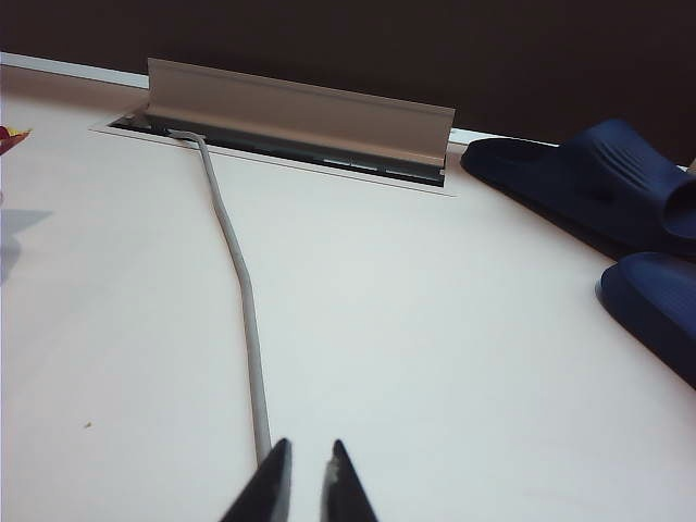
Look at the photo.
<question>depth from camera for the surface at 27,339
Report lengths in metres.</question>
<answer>It's roughly 0.283 metres from the lens.</answer>
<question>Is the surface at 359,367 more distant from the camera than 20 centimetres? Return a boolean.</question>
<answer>True</answer>
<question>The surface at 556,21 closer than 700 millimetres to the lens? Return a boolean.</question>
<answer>True</answer>
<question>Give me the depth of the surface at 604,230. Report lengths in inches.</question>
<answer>The depth is 17.1 inches.</answer>
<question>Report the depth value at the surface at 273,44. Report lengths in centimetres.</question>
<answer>Around 59.0 centimetres.</answer>
